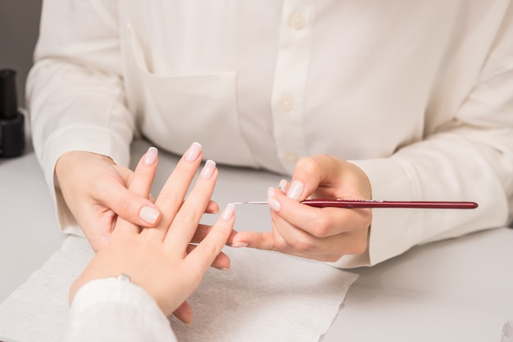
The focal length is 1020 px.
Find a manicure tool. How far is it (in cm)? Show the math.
Location: (379, 203)
Endpoints: (233, 203), (476, 205)
Span in pixels = sqrt((476 - 233)**2 + (205 - 203)**2) = 243 px
Real span ~ 18.0 cm
Distance = focal length * real span / span in pixels = 1020 * 18.0 / 243 = 75.6 cm
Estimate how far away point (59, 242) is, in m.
0.854
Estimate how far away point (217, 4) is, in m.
0.896
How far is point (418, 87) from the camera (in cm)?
89.7
